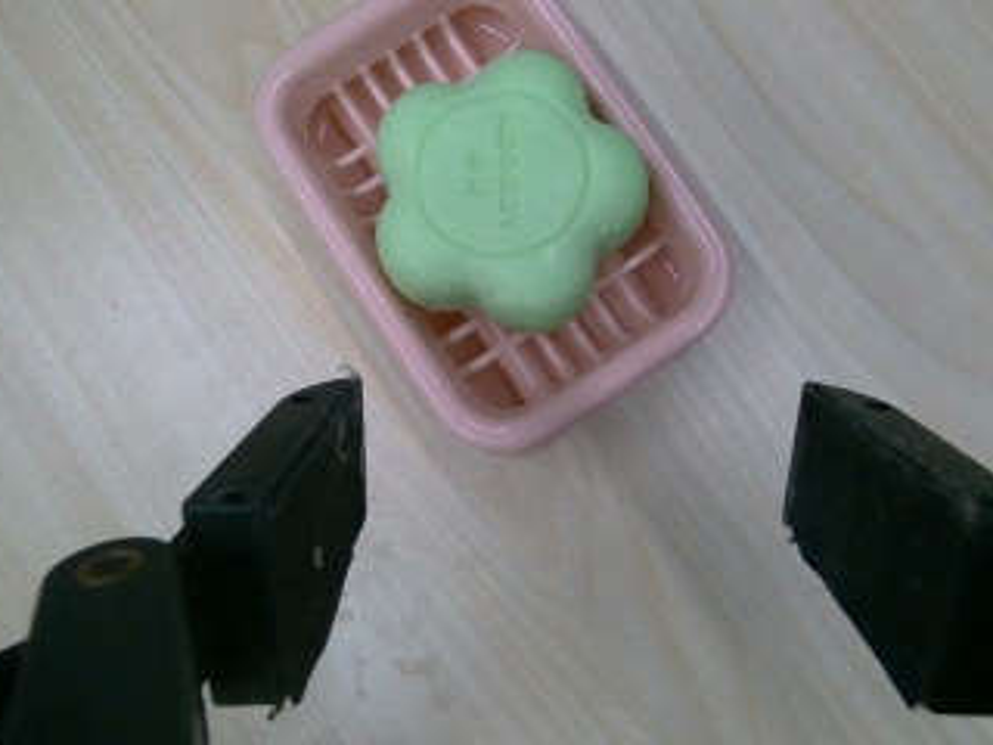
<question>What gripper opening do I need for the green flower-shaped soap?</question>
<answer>6.4 centimetres</answer>
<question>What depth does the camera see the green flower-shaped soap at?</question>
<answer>15.0 centimetres</answer>
